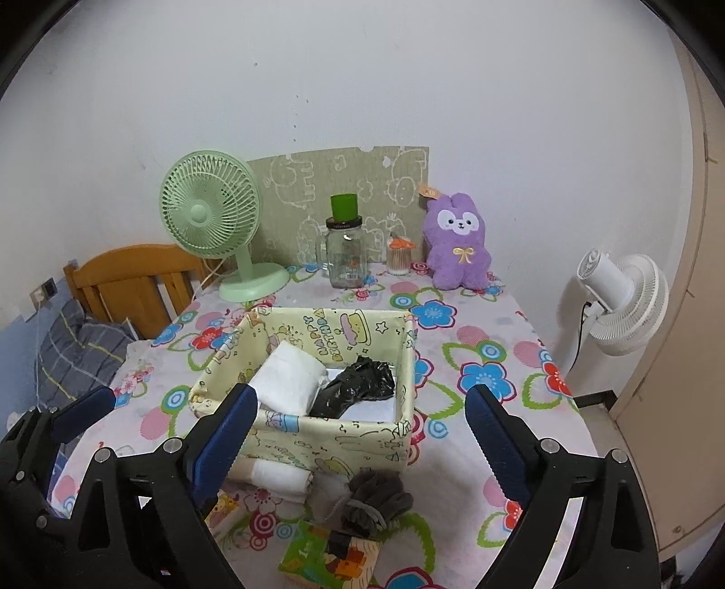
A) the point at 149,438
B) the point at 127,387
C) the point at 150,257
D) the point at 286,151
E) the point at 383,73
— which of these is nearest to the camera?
the point at 149,438

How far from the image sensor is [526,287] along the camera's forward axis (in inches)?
26.95

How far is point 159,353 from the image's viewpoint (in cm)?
41.2

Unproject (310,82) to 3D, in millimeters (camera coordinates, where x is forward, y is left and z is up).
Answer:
(459, 112, 508)

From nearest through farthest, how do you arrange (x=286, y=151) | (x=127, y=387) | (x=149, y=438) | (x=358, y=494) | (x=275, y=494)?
1. (x=358, y=494)
2. (x=275, y=494)
3. (x=149, y=438)
4. (x=127, y=387)
5. (x=286, y=151)

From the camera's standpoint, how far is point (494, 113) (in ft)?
1.520

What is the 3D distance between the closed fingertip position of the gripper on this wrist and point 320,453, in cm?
12.7

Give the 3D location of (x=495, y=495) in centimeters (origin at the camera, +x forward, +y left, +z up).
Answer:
(20.0, -12.9, -17.7)

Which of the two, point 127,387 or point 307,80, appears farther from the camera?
point 307,80

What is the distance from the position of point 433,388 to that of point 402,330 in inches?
3.50

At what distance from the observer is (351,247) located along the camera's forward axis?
52.7cm

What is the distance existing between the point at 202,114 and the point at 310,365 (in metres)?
0.676

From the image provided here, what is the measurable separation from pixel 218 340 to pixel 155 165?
58.7cm

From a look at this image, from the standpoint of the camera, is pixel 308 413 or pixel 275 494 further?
pixel 308 413

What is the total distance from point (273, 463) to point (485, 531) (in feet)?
0.701

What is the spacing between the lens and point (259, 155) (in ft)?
1.835

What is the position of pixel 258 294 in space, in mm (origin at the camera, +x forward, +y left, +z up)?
(563, 217, 35)

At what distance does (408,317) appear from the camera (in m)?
0.298

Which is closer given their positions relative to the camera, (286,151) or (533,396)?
(533,396)

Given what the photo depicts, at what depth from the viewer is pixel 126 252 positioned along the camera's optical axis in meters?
0.667

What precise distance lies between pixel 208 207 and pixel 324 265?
0.335 m

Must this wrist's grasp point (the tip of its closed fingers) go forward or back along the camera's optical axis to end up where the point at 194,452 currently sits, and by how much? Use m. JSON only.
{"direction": "back", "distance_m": 0.064}

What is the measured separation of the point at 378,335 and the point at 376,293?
23.9 centimetres

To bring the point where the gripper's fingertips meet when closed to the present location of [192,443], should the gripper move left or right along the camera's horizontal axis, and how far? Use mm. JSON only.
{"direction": "left", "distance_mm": 54}

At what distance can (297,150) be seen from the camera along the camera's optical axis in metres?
0.554

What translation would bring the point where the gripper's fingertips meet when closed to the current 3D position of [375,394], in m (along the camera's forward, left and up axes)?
(0.169, -0.015, -0.056)

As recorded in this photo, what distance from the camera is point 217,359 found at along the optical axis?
255mm
